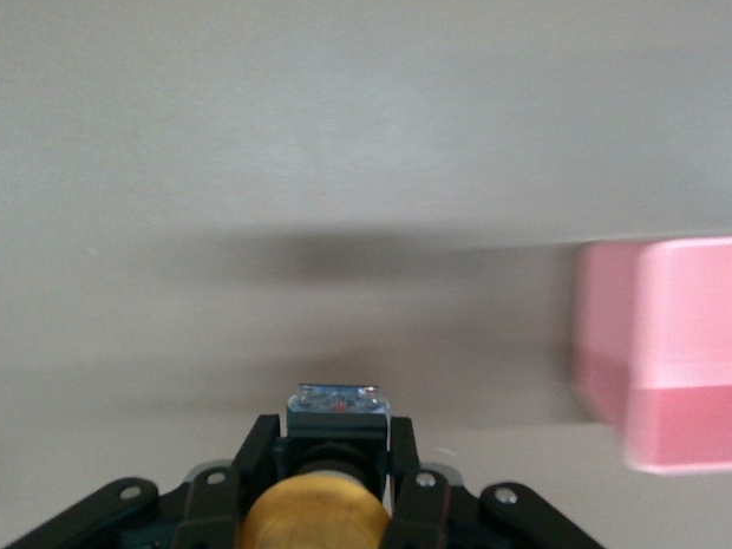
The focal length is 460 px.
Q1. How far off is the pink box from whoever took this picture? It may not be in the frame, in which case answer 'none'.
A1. 27.6 centimeters

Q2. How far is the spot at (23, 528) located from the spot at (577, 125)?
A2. 41.1 centimeters

